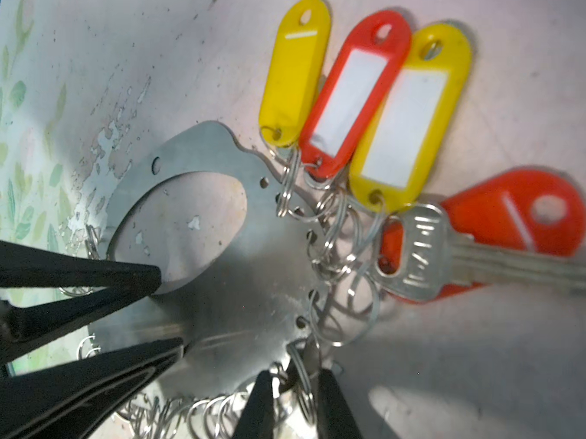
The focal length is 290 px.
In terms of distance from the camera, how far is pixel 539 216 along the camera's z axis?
0.069 meters

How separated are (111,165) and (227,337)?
13.0 centimetres

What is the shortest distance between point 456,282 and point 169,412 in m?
0.141

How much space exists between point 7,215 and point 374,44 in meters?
0.390

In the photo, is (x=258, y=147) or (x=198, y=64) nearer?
(x=258, y=147)

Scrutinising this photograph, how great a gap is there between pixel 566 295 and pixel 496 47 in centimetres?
5.8

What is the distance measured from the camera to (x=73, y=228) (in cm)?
21.2

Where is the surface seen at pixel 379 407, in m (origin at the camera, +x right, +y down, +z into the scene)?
(0.026, 0.053, 0.089)

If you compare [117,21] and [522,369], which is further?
[117,21]

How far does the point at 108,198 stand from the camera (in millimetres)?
184

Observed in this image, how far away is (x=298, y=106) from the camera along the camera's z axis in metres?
0.102

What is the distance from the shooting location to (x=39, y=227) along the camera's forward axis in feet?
0.825

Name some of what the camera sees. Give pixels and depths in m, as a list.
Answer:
- silver key [453, 255]: 0.077 m

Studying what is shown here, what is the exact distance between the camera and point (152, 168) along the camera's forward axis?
157mm

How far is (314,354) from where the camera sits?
4.00 inches

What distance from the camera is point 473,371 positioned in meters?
0.076

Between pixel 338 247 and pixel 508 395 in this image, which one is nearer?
pixel 508 395

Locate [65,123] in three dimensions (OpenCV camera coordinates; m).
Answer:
(-0.175, -0.069, 0.224)
